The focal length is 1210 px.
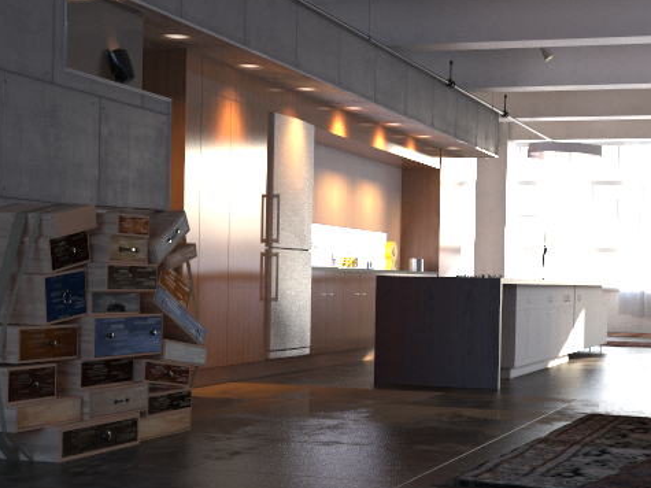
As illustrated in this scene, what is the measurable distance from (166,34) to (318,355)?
4.40 metres

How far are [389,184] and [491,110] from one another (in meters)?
1.97

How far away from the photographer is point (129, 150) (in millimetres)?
8129

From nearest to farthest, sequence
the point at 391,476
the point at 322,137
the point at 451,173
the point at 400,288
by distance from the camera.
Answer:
the point at 391,476, the point at 400,288, the point at 322,137, the point at 451,173

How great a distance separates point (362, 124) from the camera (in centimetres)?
1356

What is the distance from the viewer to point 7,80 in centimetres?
696

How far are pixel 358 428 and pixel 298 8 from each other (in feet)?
14.8

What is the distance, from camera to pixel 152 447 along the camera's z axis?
21.4ft

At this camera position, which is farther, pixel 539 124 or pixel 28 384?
pixel 539 124

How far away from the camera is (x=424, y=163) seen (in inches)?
619

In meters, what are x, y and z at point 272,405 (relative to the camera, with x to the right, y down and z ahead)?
(-0.38, 1.16, 8.79)

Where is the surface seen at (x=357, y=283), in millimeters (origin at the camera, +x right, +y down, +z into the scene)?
(353, 433, 13441)

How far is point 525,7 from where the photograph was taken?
1274cm

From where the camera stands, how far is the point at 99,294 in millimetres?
6525

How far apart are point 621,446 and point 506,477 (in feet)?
4.54

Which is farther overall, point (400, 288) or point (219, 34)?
point (400, 288)

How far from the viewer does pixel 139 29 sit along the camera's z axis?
8.45 m

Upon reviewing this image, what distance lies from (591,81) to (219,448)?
33.4ft

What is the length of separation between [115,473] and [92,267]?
1.25 meters

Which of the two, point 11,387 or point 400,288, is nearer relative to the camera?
point 11,387

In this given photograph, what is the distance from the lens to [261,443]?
6.73 metres

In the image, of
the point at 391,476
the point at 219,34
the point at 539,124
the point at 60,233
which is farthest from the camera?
the point at 539,124

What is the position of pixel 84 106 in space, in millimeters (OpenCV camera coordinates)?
(-1464, -836, 7652)
